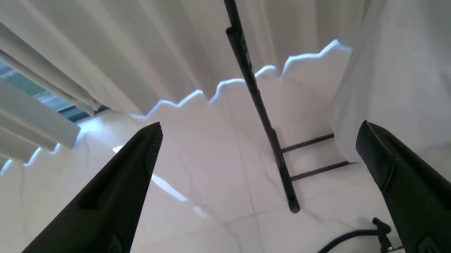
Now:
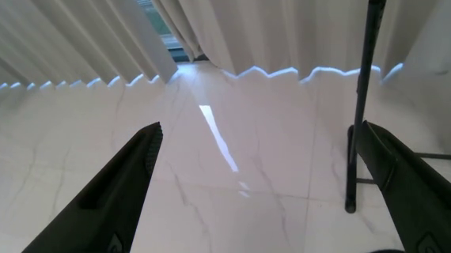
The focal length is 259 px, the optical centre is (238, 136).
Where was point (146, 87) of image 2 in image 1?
[50, 159]
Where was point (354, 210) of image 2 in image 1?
[298, 209]
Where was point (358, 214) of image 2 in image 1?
[303, 210]
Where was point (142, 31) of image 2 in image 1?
[19, 103]
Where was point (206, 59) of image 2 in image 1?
[108, 108]
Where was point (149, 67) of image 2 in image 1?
[44, 139]
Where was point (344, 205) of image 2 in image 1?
[288, 207]
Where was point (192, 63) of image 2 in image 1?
[94, 117]
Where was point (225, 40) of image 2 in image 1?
[118, 86]
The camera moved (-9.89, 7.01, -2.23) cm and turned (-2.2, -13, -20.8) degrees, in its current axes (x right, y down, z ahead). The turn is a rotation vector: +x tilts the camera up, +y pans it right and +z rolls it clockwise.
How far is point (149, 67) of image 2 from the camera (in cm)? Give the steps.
In image 1: (44, 139)
Lens distortion: small
Corrected for the turn = (44, 139) rotated by (2.2, 13, 20.8) degrees = (133, 78)
Disparity in x = 133 - 149 = -16 px
Pixels from centre = 133 - 238 = -105 px
Depth = (focal length · move right - pixels from centre · move ahead) / disparity = (259 · (-9.89) - (-105) · (-2.23)) / (-16) = (-2561.51 - 234.15) / (-16) = -2795.66 / (-16) = 174.7 cm
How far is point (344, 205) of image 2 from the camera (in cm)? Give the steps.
In image 1: (288, 207)
Lens distortion: small
Corrected for the turn = (288, 207) rotated by (2.2, 13, 20.8) degrees = (321, 225)
Disparity in x = 321 - 344 = -23 px
Pixels from centre = 321 - 238 = 83 px
Depth = (focal length · move right - pixels from centre · move ahead) / disparity = (259 · (-9.89) - 83 · (-2.23)) / (-23) = (-2561.51 - (-185.09)) / (-23) = -2376.42 / (-23) = 103.3 cm
